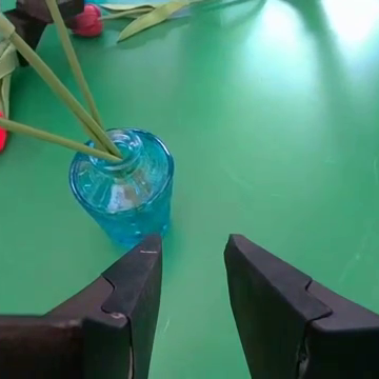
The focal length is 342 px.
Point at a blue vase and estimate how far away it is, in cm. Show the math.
Location: (122, 194)
Edges: (90, 215), (170, 155)
Apparent size = √((170 − 90)² + (215 − 155)²) = 100 px
True size ≈ 6.6 cm
Depth = focal length × true size / apparent size = 342 × 6.6 / 100 = 22.6 cm
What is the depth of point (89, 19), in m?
0.414
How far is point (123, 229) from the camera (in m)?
0.243
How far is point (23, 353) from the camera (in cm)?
3.5
